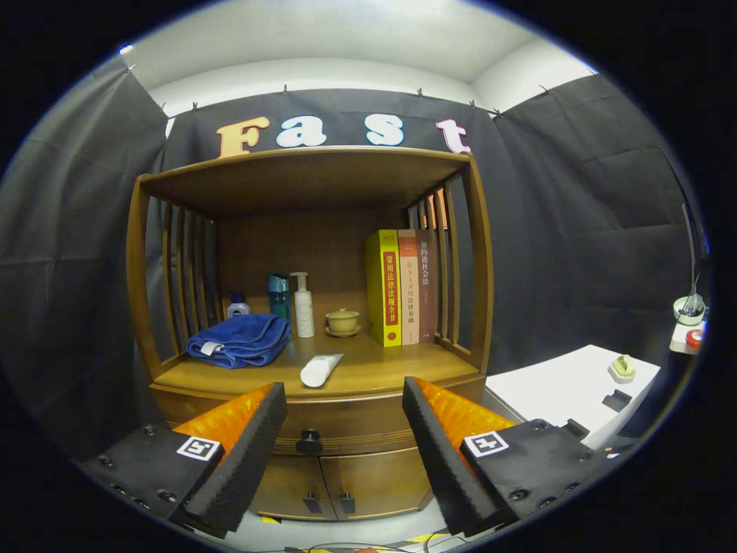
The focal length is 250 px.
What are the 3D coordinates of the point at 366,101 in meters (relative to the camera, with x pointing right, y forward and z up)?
(0.020, 1.076, 1.124)

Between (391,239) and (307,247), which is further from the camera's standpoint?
(307,247)

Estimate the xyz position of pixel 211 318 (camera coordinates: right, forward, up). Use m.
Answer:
(-0.425, 0.580, -0.128)

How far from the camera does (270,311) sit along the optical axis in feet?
2.265

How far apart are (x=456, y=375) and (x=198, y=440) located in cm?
38.8

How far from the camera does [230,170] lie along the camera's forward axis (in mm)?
357

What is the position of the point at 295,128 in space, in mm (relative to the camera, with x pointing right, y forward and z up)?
(-330, 974, 825)

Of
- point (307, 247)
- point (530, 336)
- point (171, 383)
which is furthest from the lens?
point (530, 336)

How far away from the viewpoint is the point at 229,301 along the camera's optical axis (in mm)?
668

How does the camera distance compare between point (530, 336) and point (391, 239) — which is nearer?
point (391, 239)

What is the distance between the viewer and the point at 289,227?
70.1 cm

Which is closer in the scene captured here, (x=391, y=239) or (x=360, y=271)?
(x=391, y=239)

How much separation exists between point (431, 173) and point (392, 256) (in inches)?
8.93

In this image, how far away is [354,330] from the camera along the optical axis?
2.144 feet

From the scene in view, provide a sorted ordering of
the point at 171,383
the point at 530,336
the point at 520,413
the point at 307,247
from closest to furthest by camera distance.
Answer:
the point at 171,383 < the point at 520,413 < the point at 307,247 < the point at 530,336

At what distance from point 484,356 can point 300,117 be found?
4.385ft

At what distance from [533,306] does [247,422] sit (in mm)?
1406

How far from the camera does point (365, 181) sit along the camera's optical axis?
506mm

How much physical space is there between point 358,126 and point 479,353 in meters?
1.233

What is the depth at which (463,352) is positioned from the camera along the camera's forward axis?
1.413 ft

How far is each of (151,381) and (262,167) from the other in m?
0.488

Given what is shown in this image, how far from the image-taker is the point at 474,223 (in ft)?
1.311

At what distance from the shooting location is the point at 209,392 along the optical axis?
0.985 feet
